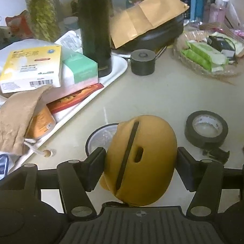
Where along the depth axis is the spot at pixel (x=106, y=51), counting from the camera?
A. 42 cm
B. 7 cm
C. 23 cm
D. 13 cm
A
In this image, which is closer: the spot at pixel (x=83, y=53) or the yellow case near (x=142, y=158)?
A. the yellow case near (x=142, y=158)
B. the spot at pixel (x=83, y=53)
A
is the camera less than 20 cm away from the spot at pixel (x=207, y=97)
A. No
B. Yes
A
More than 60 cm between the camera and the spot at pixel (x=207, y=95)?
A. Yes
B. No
B
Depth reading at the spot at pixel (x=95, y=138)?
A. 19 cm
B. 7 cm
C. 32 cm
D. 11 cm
C
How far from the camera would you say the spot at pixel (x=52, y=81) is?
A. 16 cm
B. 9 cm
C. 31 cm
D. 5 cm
C
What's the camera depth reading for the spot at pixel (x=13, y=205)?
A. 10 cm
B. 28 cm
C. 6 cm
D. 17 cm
C
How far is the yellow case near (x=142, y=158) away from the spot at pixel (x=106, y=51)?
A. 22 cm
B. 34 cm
B
